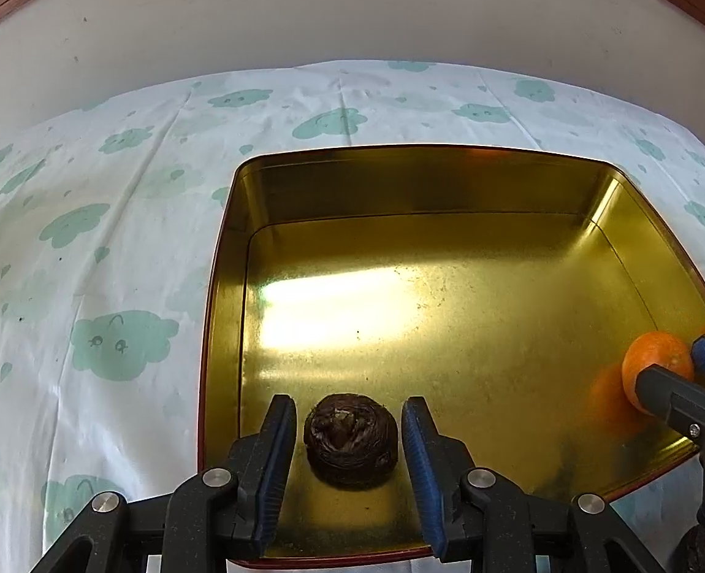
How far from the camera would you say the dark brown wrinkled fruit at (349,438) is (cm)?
About 11.9 cm from the camera.
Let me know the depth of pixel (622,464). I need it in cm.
Roughly 12.9 cm.
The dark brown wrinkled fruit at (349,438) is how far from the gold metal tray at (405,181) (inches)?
It comes to 5.5 in.
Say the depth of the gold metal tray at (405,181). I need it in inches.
Approximately 8.0 in.
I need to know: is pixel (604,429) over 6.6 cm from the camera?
yep
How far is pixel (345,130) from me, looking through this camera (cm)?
The camera is 29.3 cm from pixel (345,130).
